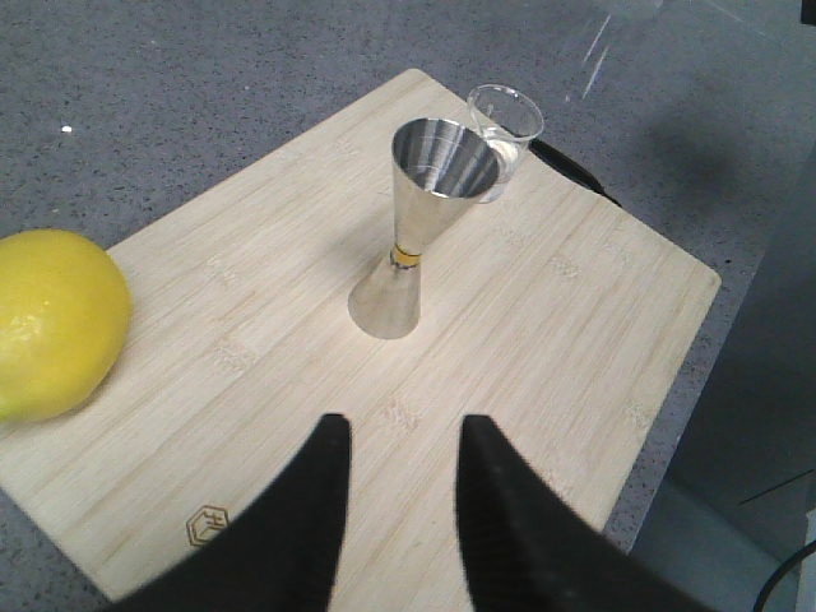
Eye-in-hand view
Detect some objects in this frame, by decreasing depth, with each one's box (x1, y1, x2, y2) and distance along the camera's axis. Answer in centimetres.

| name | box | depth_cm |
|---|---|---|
| wooden cutting board | [0, 70, 719, 612] | 38.7 |
| silver metal jigger | [348, 119, 499, 339] | 29.1 |
| yellow round object | [0, 229, 131, 421] | 23.2 |

